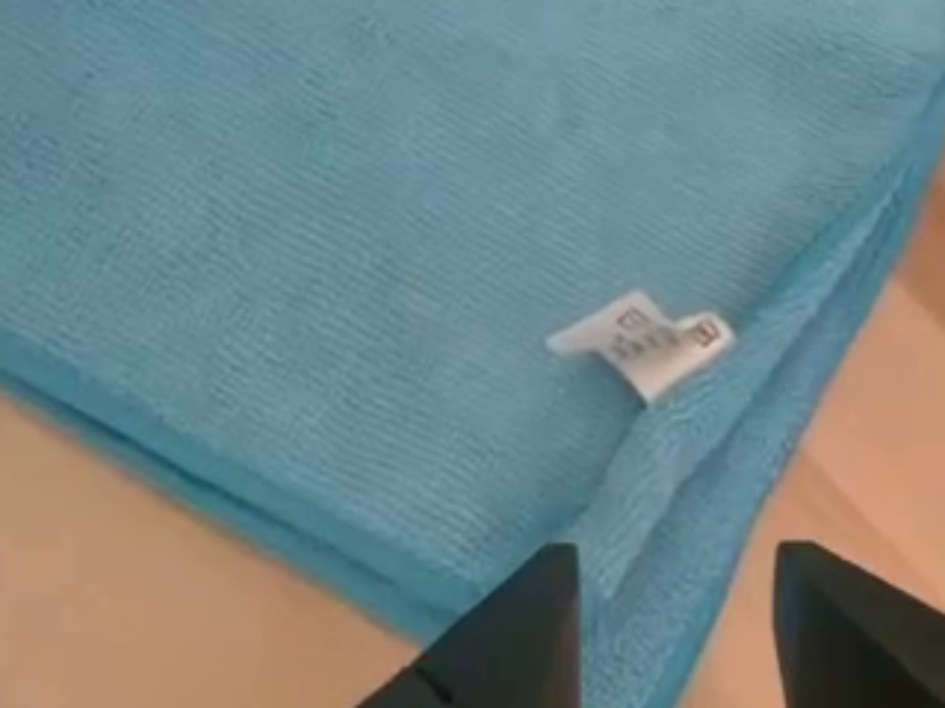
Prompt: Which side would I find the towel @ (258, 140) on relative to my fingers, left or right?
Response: left

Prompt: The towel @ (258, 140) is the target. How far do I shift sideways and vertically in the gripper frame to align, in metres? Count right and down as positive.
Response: -0.073, -0.040

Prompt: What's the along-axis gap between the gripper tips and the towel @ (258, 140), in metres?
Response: 0.092

